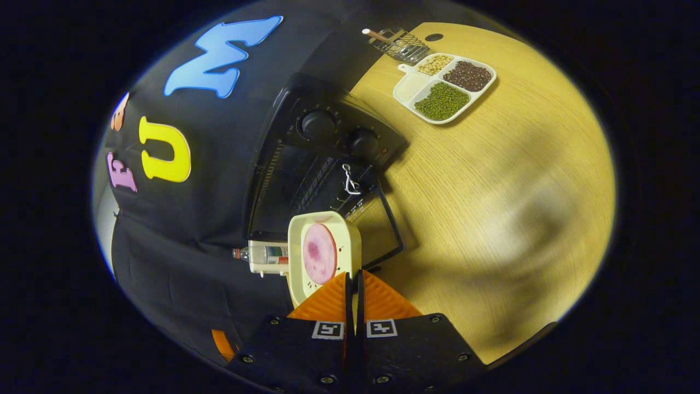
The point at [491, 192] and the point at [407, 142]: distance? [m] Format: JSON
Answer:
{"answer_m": 0.148}
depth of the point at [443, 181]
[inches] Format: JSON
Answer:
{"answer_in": 7.4}
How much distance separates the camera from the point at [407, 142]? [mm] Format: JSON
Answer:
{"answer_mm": 238}
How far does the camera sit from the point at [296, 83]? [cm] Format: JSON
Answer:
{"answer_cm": 14.3}
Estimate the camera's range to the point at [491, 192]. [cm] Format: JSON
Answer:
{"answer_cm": 13.8}
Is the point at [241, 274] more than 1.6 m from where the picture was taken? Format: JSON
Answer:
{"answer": false}
